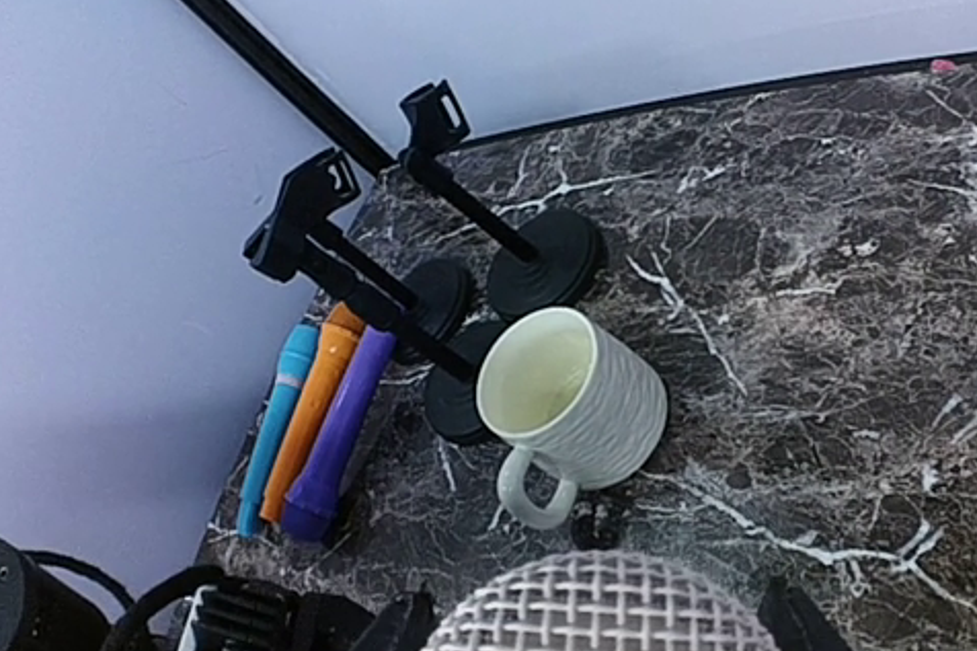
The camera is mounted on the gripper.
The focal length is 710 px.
To grasp the white mug seen at 538,389, the gripper must open about 12 cm.
Between the purple microphone seen at 310,512 and the white mug seen at 538,389, the more distant from the lens is the purple microphone.
